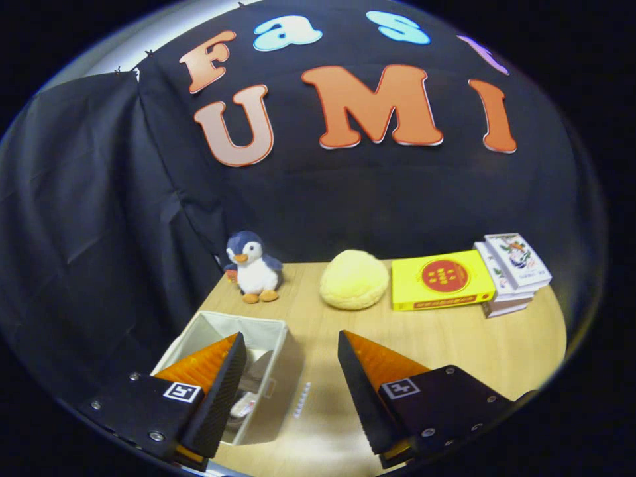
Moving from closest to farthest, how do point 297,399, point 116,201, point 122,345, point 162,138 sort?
point 297,399, point 122,345, point 116,201, point 162,138

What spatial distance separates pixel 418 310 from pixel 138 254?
3.265 feet

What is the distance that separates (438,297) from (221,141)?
858 mm

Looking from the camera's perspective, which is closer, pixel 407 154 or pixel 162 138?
pixel 407 154

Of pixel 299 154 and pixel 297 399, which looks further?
pixel 299 154

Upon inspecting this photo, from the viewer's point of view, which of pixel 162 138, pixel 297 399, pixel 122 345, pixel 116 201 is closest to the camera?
pixel 297 399

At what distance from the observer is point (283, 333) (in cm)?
30.5

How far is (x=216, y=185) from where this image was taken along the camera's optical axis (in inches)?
31.05

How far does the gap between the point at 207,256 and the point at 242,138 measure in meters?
0.649

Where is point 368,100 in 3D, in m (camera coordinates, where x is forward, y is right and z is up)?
(0.467, 0.150, 0.429)

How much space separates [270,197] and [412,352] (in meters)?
0.688

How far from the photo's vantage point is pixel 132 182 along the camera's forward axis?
62.6 centimetres

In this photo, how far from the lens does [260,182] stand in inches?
28.40

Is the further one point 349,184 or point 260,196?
point 260,196

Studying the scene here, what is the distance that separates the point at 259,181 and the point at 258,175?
1.01 inches

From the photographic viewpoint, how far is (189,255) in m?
0.876

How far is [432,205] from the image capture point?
597 millimetres

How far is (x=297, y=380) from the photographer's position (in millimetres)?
340

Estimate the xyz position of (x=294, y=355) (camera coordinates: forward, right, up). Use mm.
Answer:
(336, -36, -240)

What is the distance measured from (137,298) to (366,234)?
0.924 m

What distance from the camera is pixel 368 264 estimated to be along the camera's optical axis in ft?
1.636

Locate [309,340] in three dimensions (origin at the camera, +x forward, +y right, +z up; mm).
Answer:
(450, -15, -267)

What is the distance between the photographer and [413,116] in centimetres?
46.3
